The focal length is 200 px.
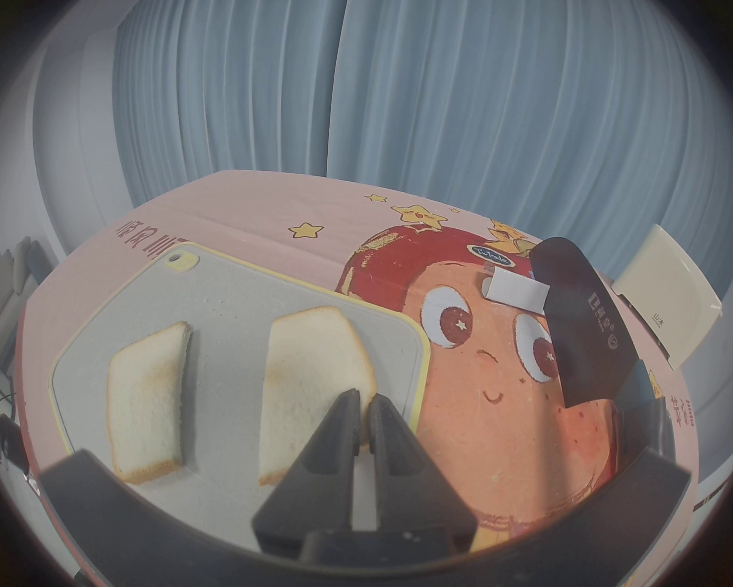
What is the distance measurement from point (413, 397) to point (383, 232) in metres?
0.177

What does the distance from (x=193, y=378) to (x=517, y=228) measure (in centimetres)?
99.1

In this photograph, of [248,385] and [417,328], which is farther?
[417,328]

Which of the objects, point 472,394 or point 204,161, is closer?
point 472,394

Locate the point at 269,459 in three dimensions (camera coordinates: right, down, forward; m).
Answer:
(-0.040, 0.068, 0.065)

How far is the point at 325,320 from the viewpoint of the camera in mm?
115

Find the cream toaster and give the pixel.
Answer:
(667,294)

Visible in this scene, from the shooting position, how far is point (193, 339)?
9.8 cm

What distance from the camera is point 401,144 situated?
68.5 centimetres

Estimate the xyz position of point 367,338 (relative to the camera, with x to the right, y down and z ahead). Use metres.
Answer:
(0.001, 0.026, 0.118)

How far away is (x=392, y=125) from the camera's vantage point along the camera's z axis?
621 mm

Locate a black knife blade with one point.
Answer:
(582,328)

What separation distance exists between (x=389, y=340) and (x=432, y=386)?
3.6cm

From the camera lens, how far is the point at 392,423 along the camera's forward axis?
0.221ft

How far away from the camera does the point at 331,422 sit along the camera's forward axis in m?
0.066

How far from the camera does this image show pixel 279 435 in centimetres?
7.2

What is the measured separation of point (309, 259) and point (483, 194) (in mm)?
793

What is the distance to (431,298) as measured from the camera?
0.154 m

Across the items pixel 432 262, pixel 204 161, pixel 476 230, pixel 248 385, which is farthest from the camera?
pixel 204 161
